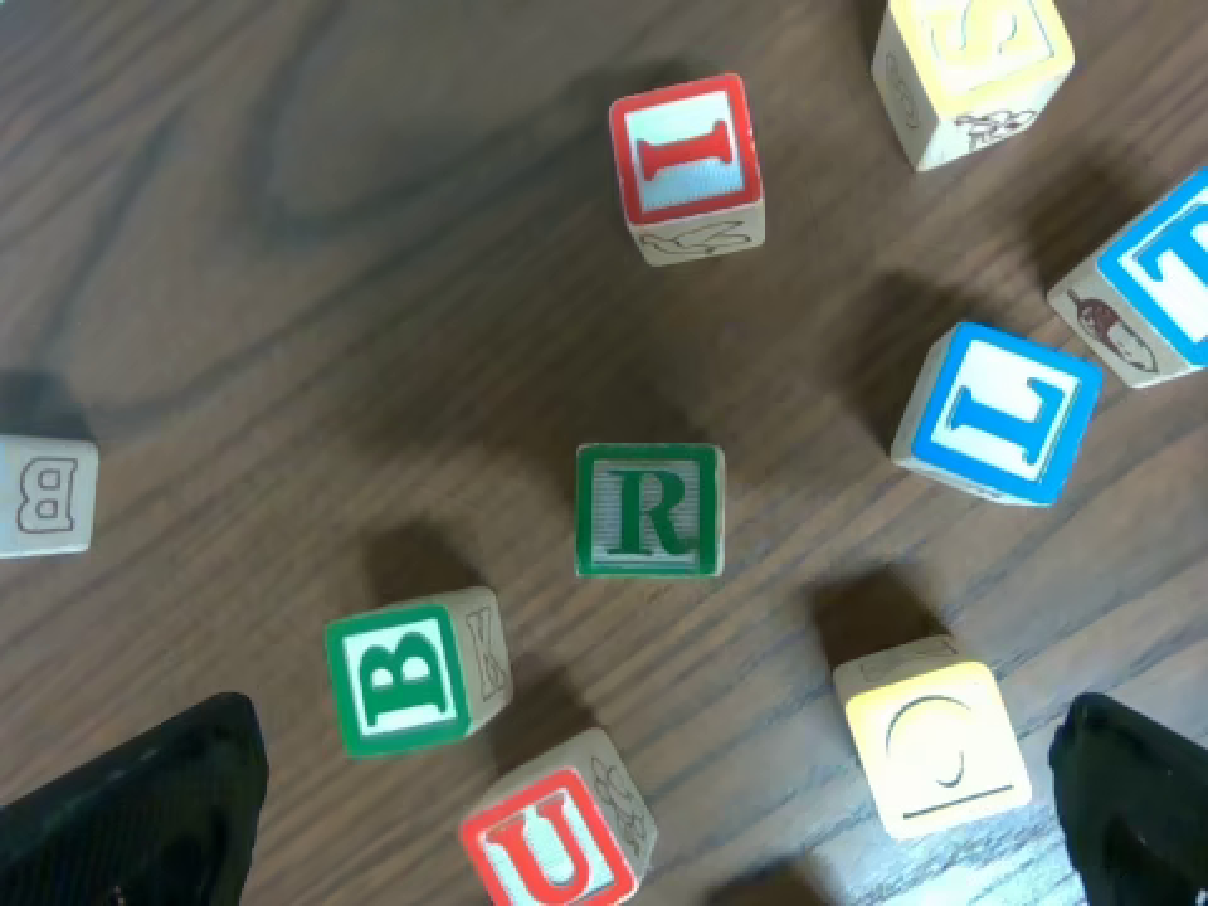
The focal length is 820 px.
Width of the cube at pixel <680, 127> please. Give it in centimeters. 2.9 centimeters
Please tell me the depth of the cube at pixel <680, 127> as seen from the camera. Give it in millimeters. 173 millimeters
